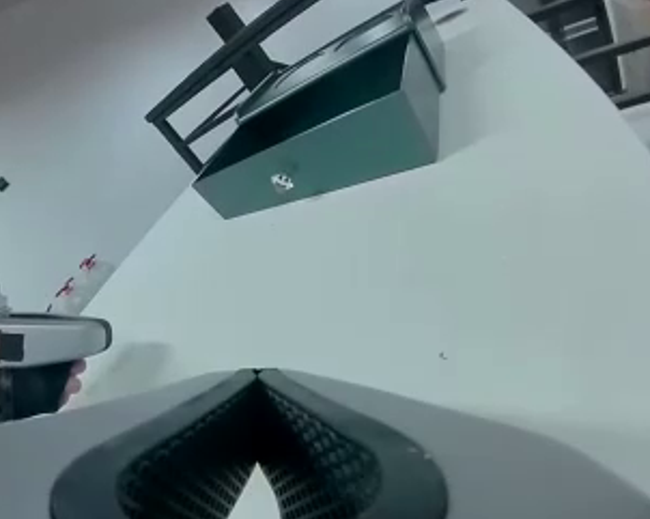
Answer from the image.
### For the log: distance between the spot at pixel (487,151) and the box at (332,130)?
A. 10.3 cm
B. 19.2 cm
A. 10.3 cm

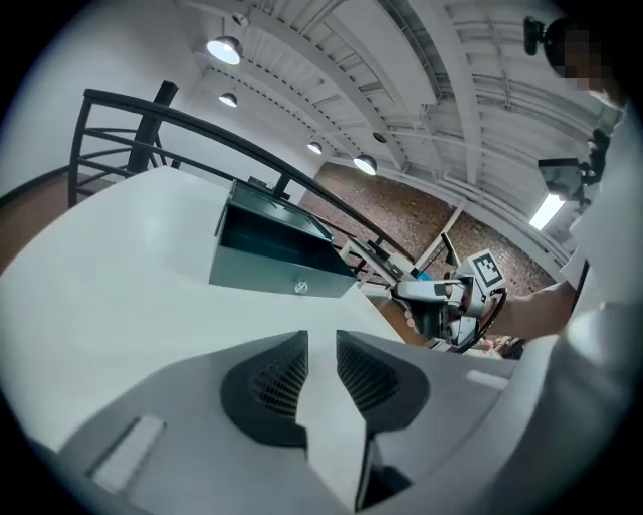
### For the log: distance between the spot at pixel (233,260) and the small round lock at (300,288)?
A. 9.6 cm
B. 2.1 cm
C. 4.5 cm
A. 9.6 cm

